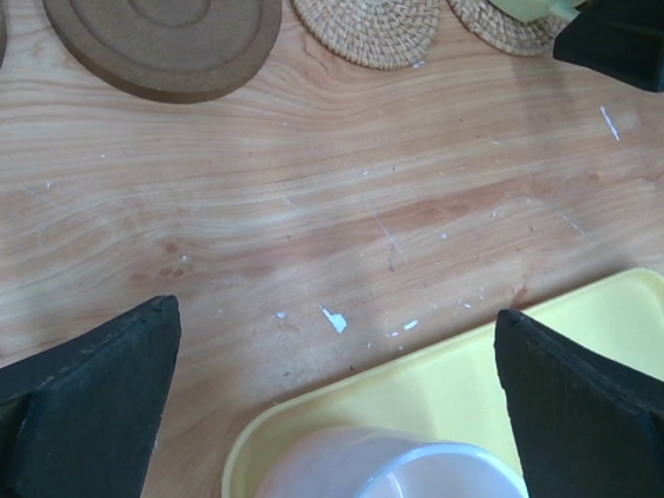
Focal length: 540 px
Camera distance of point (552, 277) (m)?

Maybe 0.324 m.

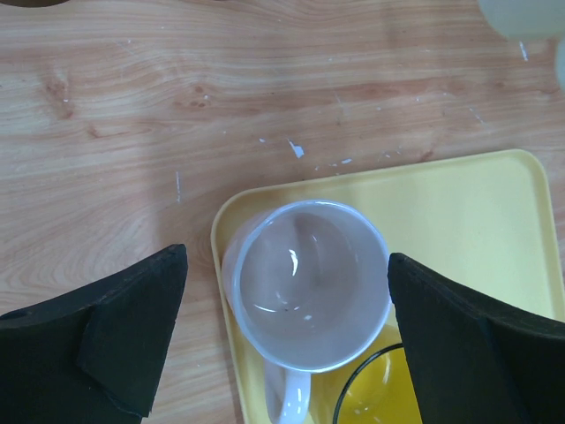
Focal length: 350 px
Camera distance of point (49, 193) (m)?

Maybe 0.224 m.

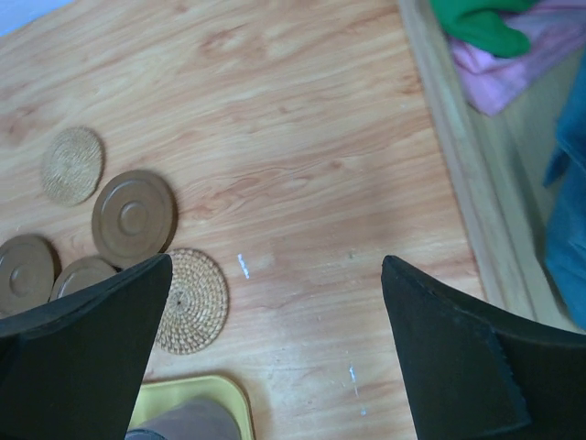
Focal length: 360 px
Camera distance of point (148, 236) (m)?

Maybe 0.390 m.

